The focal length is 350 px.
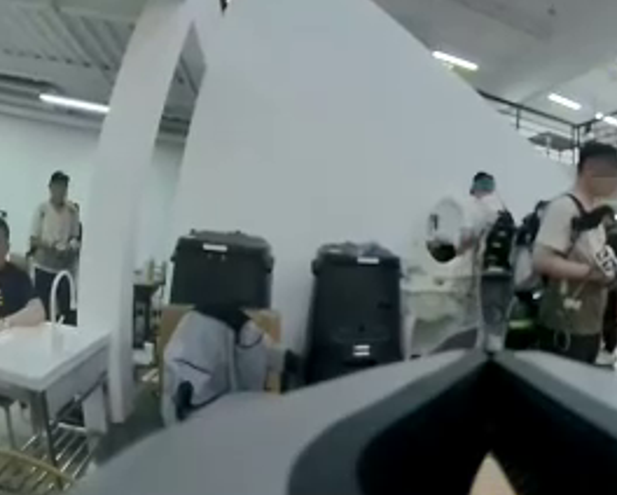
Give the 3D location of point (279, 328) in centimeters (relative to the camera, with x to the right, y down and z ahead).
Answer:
(-16.8, 43.8, 207.3)

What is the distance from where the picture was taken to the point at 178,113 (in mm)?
4691

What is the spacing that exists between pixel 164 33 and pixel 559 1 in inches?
237.03

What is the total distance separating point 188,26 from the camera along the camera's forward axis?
2066mm

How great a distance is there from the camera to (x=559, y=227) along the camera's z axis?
3.597 feet

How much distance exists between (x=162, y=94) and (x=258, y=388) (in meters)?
1.637

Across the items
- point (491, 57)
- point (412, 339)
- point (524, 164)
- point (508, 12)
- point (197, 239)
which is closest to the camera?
point (197, 239)

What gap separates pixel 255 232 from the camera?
9.428 ft

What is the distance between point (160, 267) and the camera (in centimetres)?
341.3

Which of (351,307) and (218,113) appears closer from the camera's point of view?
(351,307)

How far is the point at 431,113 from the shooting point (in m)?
3.036

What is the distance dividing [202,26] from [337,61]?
117.4 cm

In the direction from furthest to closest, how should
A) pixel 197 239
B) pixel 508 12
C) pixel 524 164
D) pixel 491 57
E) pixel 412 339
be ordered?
pixel 491 57
pixel 508 12
pixel 524 164
pixel 412 339
pixel 197 239

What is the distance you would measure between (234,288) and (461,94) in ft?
8.948

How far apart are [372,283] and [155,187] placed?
12.569 feet

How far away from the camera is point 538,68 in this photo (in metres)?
5.840

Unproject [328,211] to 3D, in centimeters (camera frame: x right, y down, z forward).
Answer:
(15.1, -29.0, 294.5)

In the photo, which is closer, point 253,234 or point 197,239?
point 197,239

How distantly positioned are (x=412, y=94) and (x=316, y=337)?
2.270 metres

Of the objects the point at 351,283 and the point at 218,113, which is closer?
the point at 351,283

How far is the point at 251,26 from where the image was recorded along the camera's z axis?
2814mm

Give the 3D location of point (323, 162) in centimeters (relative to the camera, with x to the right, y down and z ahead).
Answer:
(10.1, -68.9, 292.3)

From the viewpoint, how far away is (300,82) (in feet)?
9.437
